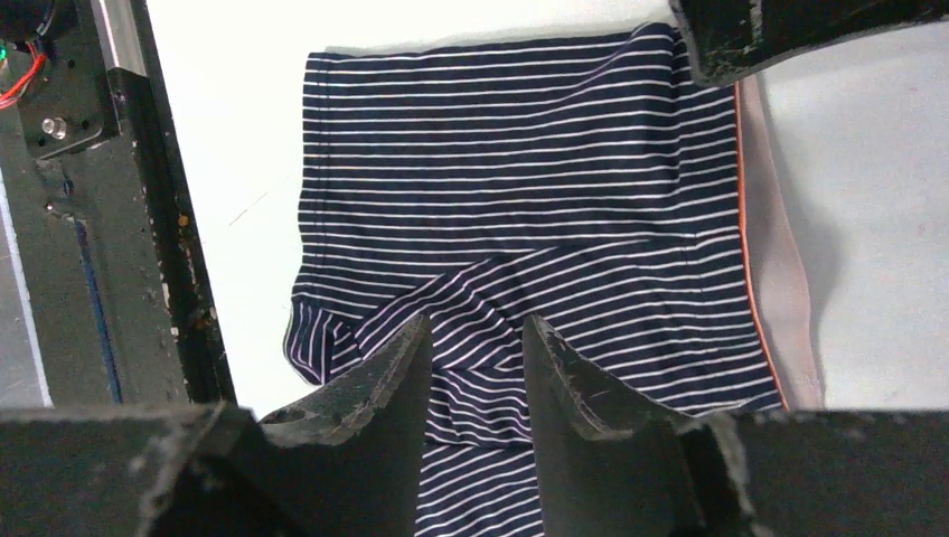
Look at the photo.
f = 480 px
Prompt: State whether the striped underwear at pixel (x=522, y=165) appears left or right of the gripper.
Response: right

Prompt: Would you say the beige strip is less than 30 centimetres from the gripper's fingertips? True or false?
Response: true

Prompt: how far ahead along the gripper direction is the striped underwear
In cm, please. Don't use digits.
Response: eleven centimetres

